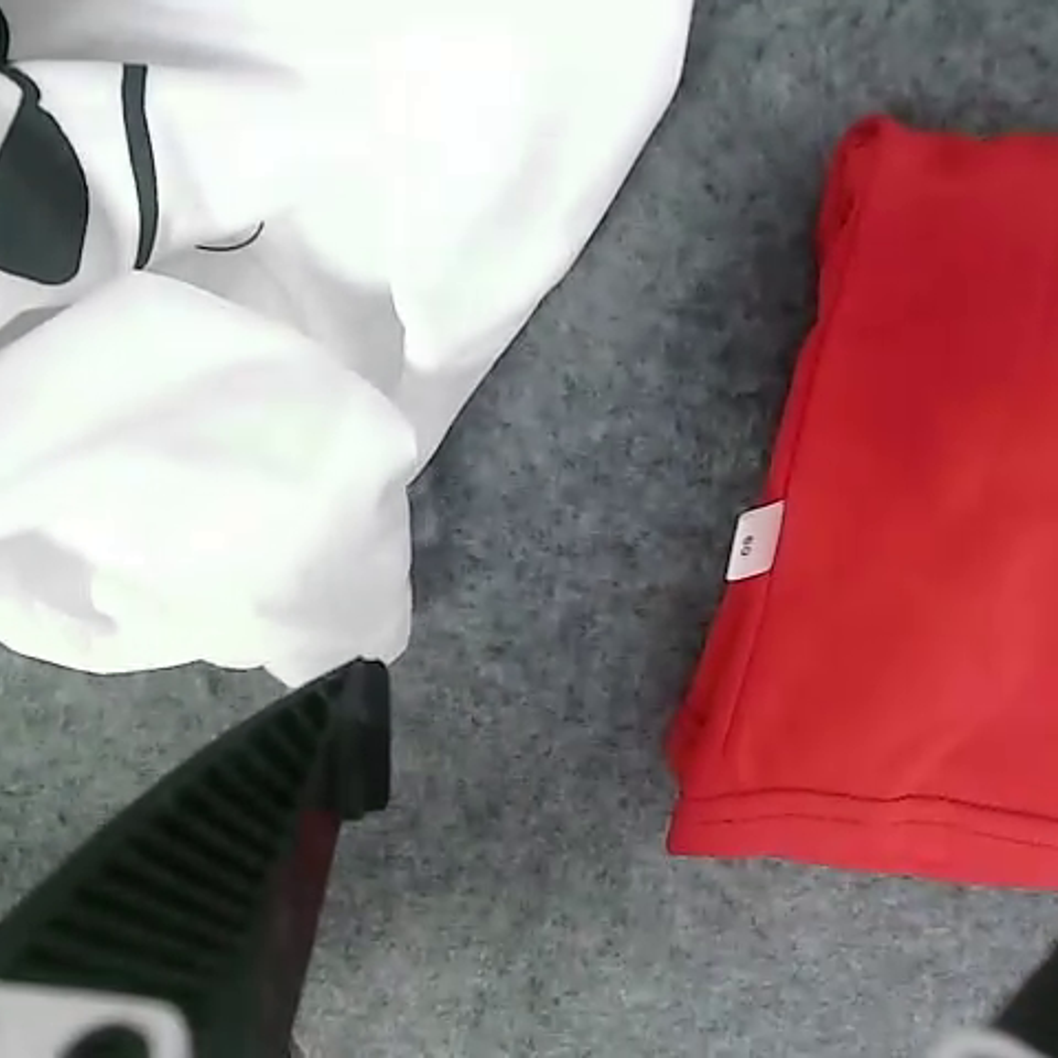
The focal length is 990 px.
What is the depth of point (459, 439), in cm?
22.6
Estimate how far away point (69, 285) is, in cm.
17.4
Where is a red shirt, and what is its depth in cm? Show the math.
Location: (970, 488)
Endpoints: (897, 873), (965, 138)
Span in the image = √((965 − 897)² + (873 − 138)²) = 738 px
Actual span ≈ 16.7 cm
Distance from the camera = focal length × actual span ÷ span in the image = 990 × 16.7 ÷ 738 = 22.4 cm
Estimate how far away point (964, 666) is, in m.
0.228
